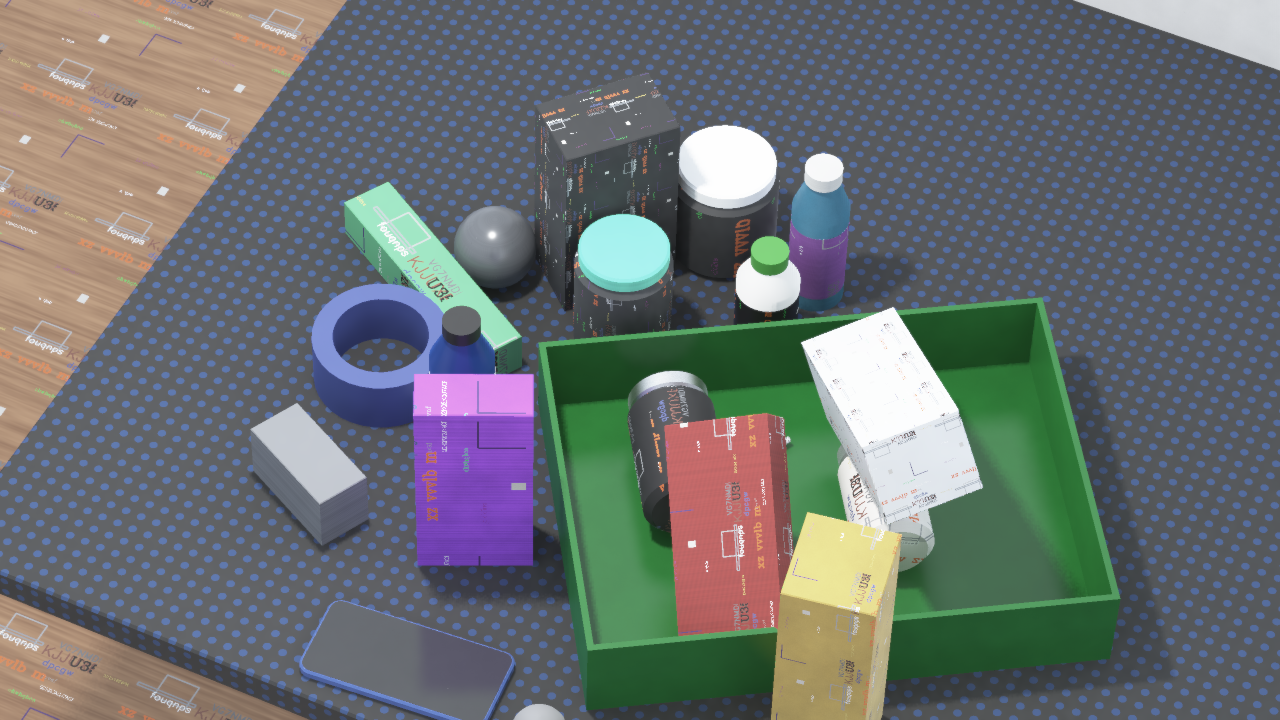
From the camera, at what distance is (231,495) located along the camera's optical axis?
336.5 cm

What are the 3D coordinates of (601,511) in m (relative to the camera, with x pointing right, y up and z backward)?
(-0.030, -0.117, -3.359)

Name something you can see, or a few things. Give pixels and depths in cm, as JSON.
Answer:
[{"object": "jar", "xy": [622, 278], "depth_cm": 337.4}, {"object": "box", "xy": [602, 169], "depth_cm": 338.3}]

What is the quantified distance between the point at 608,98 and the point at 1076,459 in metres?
0.46

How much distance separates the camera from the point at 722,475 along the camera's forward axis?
127.14 inches

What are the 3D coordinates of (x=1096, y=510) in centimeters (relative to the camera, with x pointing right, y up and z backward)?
(34.5, -11.4, -327.8)

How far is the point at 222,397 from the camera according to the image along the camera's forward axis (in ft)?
11.25

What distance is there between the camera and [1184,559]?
3.34 m

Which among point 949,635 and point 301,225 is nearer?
point 949,635

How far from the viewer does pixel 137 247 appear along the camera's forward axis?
14.538ft

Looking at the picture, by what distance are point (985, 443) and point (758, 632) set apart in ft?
1.03

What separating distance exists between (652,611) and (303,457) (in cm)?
29.3

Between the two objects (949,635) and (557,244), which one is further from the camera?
(557,244)

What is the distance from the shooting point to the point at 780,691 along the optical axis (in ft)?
10.25

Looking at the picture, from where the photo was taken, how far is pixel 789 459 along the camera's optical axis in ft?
11.14

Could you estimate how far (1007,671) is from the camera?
3.27m

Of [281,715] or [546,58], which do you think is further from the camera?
[281,715]

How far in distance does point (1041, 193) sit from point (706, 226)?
1.003 ft
